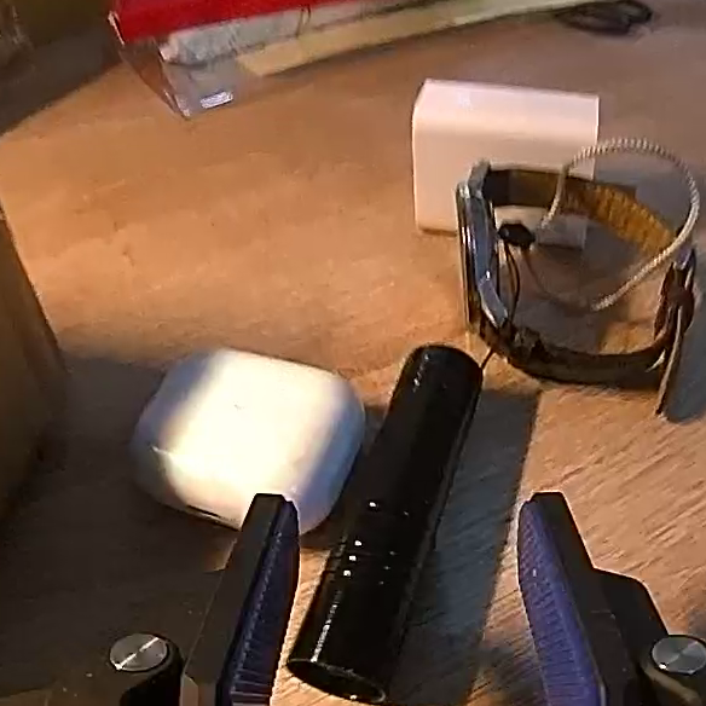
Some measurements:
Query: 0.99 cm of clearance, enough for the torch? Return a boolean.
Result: false
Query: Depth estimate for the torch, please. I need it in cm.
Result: Roughly 15.0 cm from the viewpoint.
